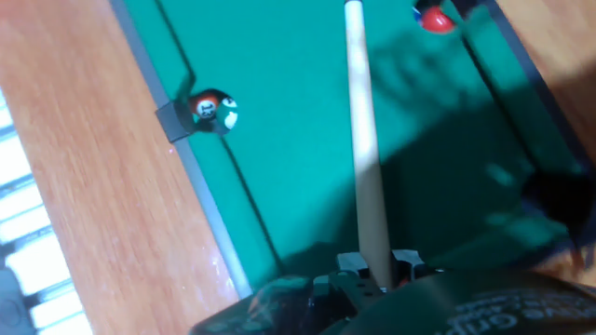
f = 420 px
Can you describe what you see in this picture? A long pale stick extends over a green-topped game table with a few colored balls near its pockets, and a wooden surface surrounds the table.
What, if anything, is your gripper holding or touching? My gripper is holding a pale wooden stick that looks like a pool cue.
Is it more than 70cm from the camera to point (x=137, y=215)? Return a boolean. False
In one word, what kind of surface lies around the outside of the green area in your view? Wood
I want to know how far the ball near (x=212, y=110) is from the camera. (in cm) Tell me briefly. Close to 31.1cm.
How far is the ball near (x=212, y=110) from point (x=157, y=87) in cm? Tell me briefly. Estimated: 5.0cm.
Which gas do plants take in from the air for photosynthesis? Carbon dioxide
